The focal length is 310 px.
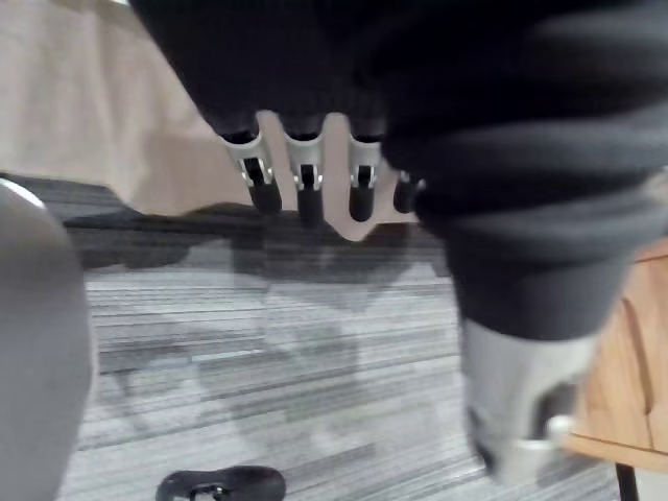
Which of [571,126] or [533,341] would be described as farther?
[533,341]

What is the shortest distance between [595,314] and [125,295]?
56.3 cm

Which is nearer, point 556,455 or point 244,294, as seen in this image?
point 244,294

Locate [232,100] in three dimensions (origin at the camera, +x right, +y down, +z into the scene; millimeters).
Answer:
(-28, -40, 80)

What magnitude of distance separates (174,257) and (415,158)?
546 millimetres

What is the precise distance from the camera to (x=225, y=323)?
1.737ft

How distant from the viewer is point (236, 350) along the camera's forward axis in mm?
525

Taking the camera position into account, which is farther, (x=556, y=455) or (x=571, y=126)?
(x=556, y=455)

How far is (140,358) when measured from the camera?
0.467 m

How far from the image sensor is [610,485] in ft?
2.802

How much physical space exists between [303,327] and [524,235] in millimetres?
553

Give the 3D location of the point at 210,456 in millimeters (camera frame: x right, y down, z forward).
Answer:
(-198, 296, 474)

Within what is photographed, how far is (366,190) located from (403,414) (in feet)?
1.926

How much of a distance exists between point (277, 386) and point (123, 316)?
10.20 inches

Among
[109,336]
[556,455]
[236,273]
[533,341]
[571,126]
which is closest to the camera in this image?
[571,126]

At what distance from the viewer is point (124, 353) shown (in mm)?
461

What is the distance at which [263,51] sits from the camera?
65 mm

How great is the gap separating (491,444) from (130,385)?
0.521 m

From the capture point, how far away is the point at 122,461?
0.431m

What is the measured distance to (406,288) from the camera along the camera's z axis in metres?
0.717

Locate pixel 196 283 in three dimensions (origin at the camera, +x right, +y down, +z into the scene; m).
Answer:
(-0.242, 0.040, 0.526)

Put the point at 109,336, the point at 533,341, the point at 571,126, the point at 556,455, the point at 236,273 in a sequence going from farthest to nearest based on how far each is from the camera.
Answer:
the point at 556,455, the point at 236,273, the point at 109,336, the point at 533,341, the point at 571,126

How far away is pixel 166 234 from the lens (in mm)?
527
